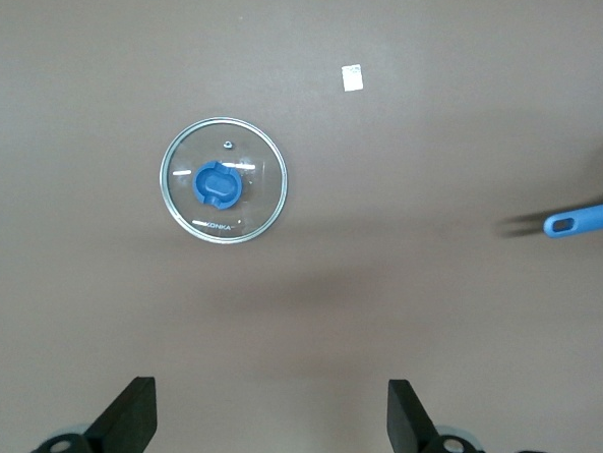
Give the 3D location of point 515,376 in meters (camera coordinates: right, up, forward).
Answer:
(0.338, -0.237, 0.614)

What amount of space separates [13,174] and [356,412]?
2.015 ft

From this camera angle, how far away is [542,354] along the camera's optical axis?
60.7 cm

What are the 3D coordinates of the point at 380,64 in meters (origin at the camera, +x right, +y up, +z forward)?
(0.103, 0.209, 0.515)

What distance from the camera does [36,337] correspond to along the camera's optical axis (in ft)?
1.922

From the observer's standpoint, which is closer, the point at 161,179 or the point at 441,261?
the point at 161,179

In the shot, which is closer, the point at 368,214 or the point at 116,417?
the point at 116,417

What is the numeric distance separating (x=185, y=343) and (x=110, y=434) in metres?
0.509

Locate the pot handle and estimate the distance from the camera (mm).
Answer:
(582, 221), 468 mm

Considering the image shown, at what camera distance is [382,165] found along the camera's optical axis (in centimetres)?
54.3

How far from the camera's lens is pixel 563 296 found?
1.929 ft

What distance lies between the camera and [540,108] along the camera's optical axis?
0.530 metres

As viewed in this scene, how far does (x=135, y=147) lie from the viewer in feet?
1.740

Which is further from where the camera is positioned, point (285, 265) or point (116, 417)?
point (285, 265)

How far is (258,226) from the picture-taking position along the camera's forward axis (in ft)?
1.819

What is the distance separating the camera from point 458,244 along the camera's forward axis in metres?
0.568

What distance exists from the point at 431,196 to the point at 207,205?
12.28 inches

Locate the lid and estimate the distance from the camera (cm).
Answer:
(225, 180), 49.9 cm

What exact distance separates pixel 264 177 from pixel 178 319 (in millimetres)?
249

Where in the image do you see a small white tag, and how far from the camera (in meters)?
(353, 78), 0.518 meters
